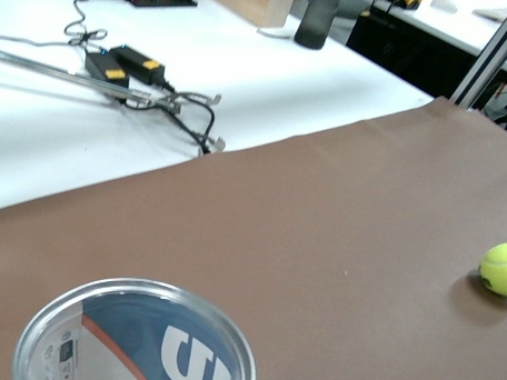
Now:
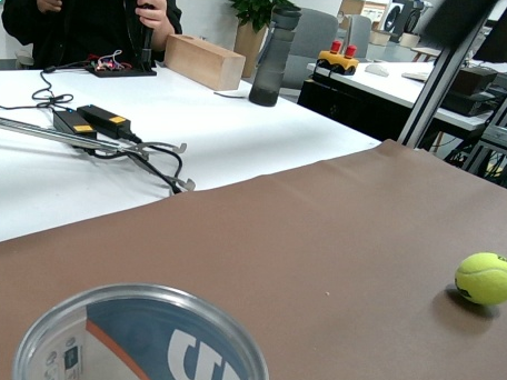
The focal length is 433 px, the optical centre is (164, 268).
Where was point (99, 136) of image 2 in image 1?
[131, 82]
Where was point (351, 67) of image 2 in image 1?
[415, 1]
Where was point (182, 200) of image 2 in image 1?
[211, 162]
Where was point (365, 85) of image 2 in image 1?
[427, 24]
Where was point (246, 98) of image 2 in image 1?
[291, 38]
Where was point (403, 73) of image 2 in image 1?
[474, 10]
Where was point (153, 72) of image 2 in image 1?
[194, 3]
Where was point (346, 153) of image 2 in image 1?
[390, 112]
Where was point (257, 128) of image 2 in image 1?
[299, 77]
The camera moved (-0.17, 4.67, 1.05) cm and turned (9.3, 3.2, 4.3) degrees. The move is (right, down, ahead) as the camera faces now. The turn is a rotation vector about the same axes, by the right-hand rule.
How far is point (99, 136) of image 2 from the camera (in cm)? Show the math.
In image 1: (131, 82)
Lens distortion: small
Corrected for the turn = (131, 82) rotated by (-9.3, -3.2, -4.3) degrees = (98, 163)
Shift in y = 163 − 136 = 27 px
Pixels from centre = 163 − 268 = -105 px
Depth = (focal length × move down − pixels from centre × move ahead) ÷ shift = (433 × 4.67 − (-105) × 1.05) ÷ 27 = (2022.11 − (-110.25)) ÷ 27 = 2132.36 ÷ 27 = 79.0 cm
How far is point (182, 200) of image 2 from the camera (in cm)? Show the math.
In image 1: (211, 162)
Lens distortion: small
Corrected for the turn = (211, 162) rotated by (-9.3, -3.2, -4.3) degrees = (180, 232)
Shift in y = 232 − 200 = 32 px
Pixels from centre = 232 − 268 = -36 px
Depth = (focal length × move down − pixels from centre × move ahead) ÷ shift = (433 × 4.67 − (-36) × 1.05) ÷ 32 = (2022.11 − (-37.8)) ÷ 32 = 2059.91 ÷ 32 = 64.4 cm
